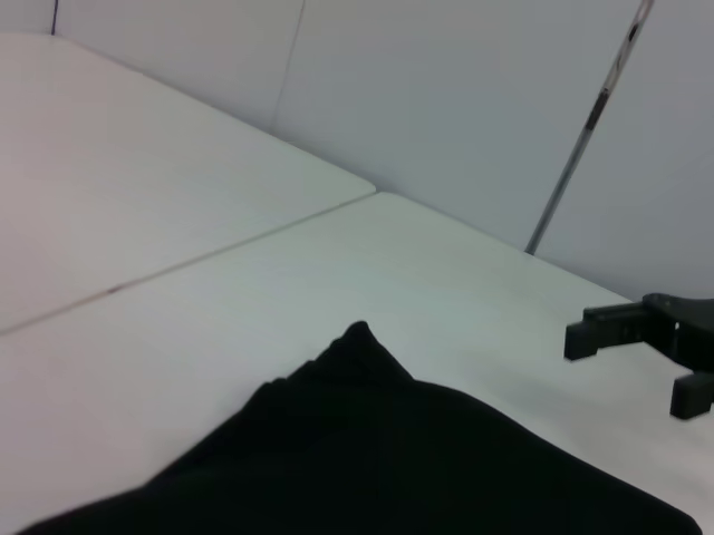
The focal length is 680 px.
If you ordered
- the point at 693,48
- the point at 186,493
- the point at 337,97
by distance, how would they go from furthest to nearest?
the point at 337,97
the point at 693,48
the point at 186,493

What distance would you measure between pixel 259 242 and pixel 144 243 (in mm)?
109

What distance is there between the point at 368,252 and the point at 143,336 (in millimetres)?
292

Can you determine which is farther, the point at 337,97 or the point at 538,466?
the point at 337,97

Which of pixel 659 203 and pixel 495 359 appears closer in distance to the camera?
pixel 495 359

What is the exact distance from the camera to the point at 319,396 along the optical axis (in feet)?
1.361

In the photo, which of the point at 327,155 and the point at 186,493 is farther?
the point at 327,155

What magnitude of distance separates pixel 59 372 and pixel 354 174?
57.4cm

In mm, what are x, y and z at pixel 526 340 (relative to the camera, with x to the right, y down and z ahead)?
(157, 61, 606)

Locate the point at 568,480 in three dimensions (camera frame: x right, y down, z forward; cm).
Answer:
(13.3, 12.8, 41.7)

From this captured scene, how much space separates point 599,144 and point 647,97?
0.221 ft

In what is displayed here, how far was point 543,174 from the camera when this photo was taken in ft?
2.649

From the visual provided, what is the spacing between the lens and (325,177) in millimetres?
847

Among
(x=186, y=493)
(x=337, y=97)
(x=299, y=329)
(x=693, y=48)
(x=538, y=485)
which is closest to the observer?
(x=186, y=493)

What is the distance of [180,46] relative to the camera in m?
0.958

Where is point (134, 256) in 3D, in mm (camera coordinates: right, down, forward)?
(-163, -11, 519)

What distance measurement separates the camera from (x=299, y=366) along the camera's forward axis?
45.7 cm

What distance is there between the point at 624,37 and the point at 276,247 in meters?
0.440

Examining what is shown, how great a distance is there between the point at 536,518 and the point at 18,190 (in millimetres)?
458

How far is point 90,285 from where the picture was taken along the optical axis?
466 millimetres

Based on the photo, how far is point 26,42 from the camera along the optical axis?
0.937m

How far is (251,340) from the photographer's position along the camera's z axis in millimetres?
468

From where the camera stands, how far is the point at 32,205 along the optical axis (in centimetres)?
54.1
